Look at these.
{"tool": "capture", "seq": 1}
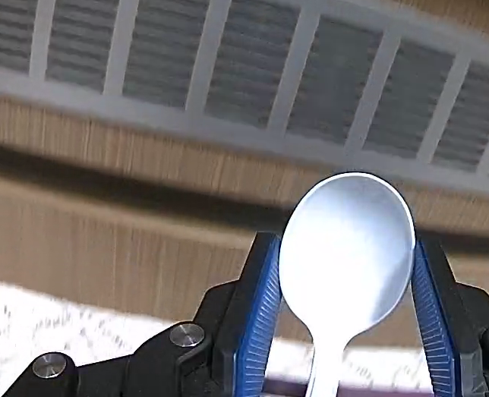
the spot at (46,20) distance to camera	18 centimetres
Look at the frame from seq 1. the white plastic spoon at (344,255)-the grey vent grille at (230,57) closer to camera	the white plastic spoon
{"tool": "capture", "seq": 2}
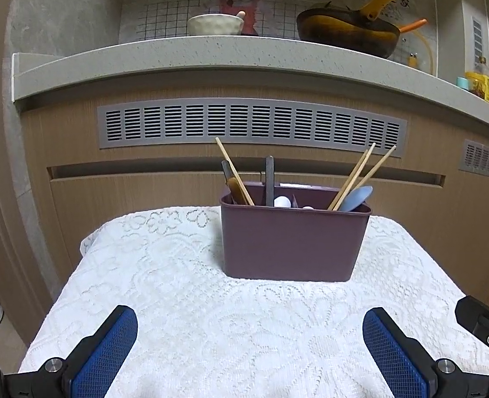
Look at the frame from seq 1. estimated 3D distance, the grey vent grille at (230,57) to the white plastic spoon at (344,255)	10 centimetres
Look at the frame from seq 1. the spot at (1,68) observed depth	19 centimetres
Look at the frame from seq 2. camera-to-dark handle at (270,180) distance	37 centimetres
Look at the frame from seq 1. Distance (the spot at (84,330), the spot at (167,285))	6 centimetres
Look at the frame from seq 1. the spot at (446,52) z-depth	19 centimetres
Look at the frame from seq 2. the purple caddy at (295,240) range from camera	32 centimetres
